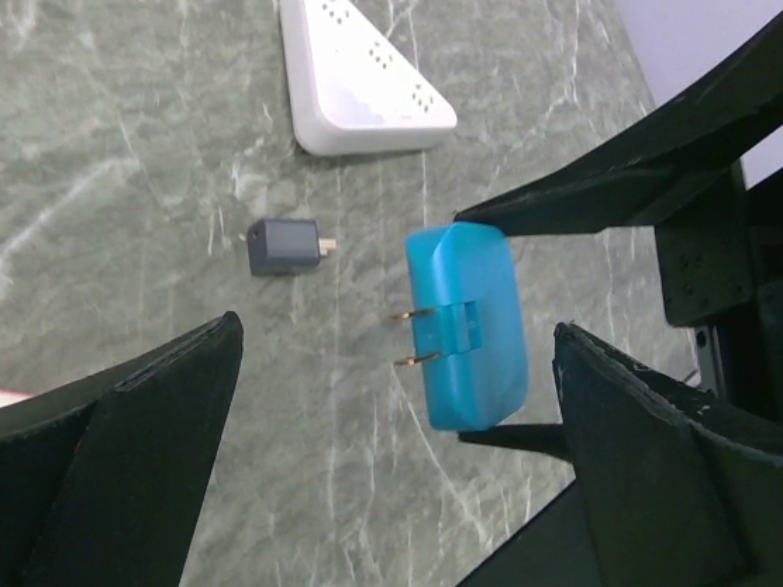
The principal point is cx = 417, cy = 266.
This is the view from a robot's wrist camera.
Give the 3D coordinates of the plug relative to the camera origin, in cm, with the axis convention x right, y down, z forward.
(1.4, 1.8, 16.4)
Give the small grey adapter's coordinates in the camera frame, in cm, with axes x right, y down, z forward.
(-7.4, -1.1, 31.2)
